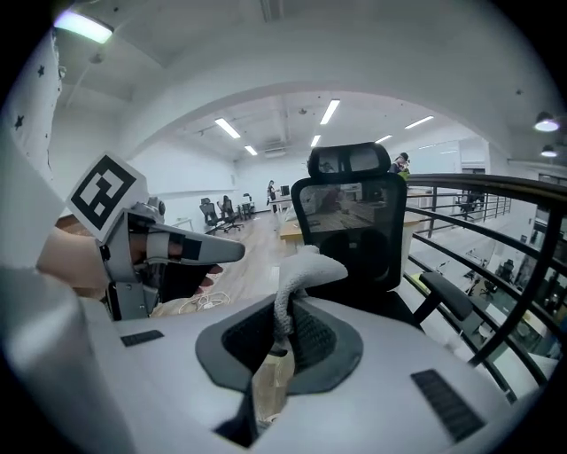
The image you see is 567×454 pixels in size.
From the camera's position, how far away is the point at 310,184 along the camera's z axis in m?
0.564

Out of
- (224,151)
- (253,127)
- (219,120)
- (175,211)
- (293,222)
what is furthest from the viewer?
(224,151)

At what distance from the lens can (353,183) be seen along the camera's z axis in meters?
0.523

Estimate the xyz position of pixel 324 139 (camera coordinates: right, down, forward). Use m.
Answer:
(1.580, -3.552, 4.639)

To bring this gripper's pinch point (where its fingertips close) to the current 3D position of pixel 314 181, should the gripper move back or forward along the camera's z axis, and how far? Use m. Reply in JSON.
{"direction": "forward", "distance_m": 0.452}

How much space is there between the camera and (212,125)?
2.686m

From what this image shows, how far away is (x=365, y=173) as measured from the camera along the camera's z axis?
0.501 meters

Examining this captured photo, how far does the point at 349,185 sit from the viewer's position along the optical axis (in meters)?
0.528

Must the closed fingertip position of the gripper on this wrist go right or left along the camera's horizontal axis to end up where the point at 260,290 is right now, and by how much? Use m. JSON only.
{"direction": "left", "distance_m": 0.249}

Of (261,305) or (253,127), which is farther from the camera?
(253,127)

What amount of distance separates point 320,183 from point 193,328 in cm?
59.7

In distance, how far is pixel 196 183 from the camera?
330.8cm

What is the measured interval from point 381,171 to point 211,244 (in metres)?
0.651

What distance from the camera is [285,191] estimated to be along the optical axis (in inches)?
210.86

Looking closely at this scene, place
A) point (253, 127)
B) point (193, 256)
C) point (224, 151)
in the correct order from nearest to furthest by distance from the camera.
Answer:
point (193, 256), point (253, 127), point (224, 151)

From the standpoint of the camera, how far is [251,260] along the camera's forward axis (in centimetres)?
200.8

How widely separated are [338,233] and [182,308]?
162.7 cm

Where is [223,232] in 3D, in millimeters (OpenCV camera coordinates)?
(-1872, 128, 3852)

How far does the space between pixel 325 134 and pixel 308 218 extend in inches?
208.99

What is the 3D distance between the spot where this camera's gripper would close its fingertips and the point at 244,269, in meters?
1.835

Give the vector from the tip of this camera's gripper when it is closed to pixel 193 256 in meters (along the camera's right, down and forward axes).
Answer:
(-0.093, -0.022, 0.021)

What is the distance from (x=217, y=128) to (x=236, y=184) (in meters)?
2.735

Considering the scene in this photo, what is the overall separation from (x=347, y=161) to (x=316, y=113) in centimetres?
408.6

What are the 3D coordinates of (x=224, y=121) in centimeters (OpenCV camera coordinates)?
(-133.4, -237.2, 232.3)

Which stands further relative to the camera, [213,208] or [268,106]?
[213,208]

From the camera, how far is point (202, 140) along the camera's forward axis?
315.3 cm

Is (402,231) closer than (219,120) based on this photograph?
Yes
